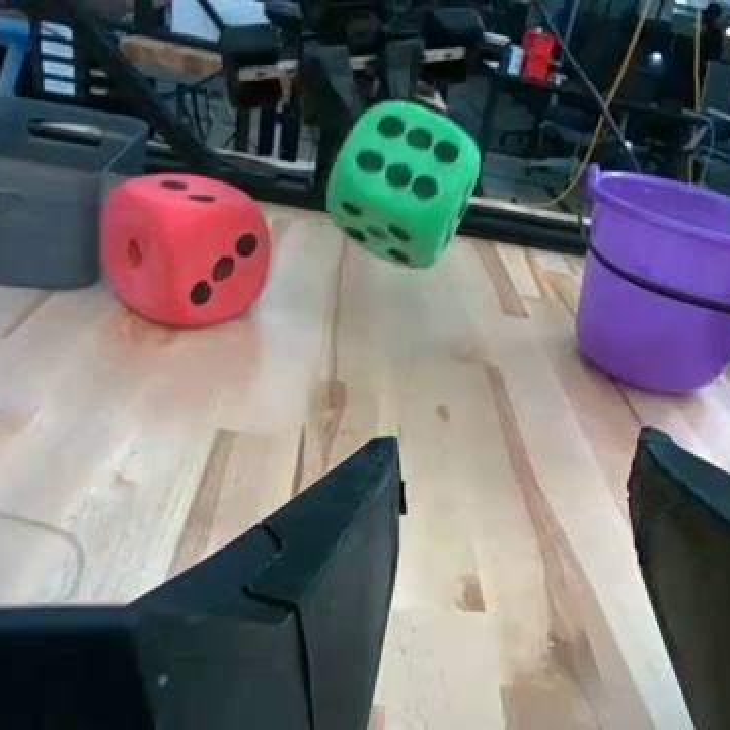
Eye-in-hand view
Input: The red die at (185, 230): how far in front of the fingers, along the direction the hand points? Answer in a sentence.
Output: Looking down the gripper's axis, the fingertips are behind the red die at (185, 230) by 30.7 centimetres.
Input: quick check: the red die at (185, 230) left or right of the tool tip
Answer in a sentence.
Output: To bring the tool in line with the red die at (185, 230), nudge it left.
